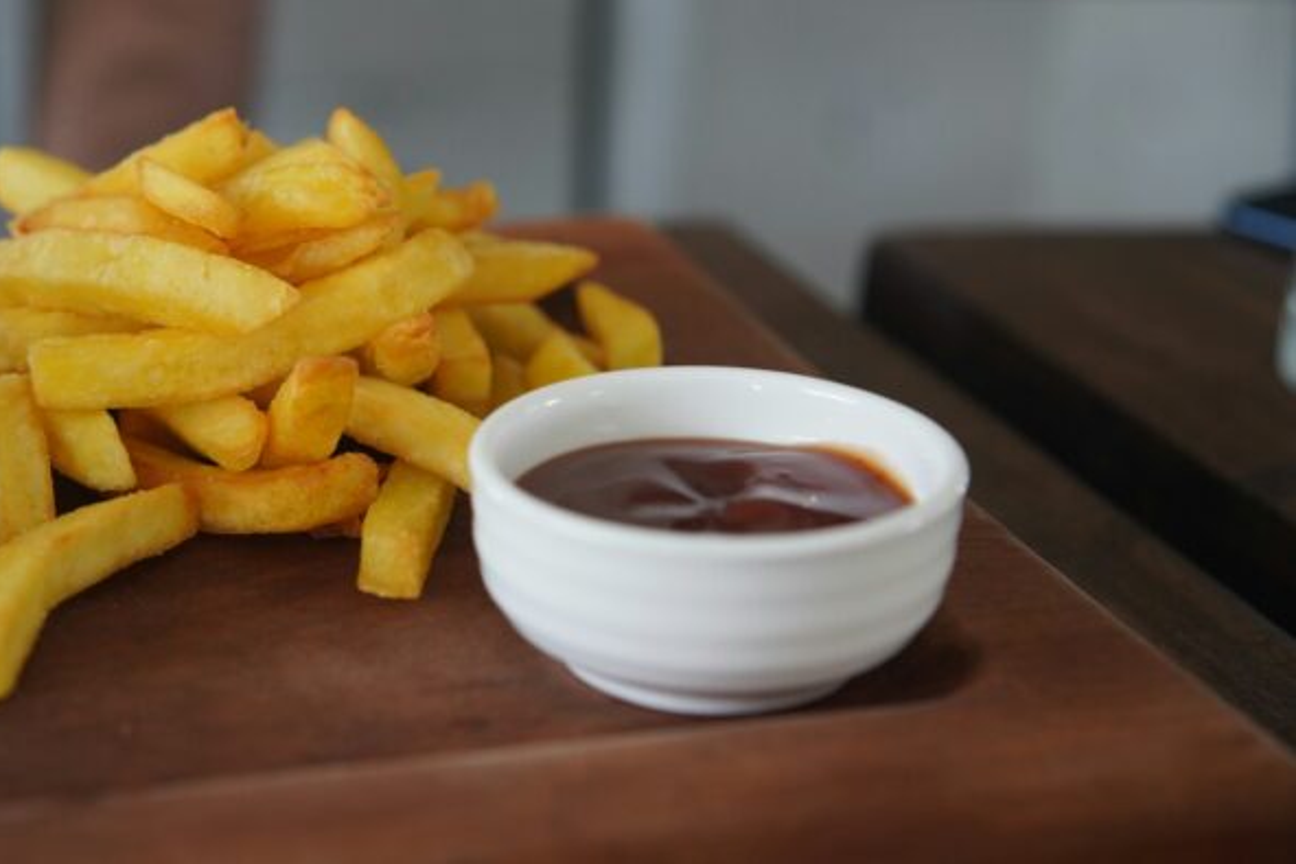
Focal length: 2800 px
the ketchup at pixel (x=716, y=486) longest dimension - 63 mm
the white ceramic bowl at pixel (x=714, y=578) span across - 73 mm
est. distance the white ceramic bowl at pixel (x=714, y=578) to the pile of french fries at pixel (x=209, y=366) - 114 mm
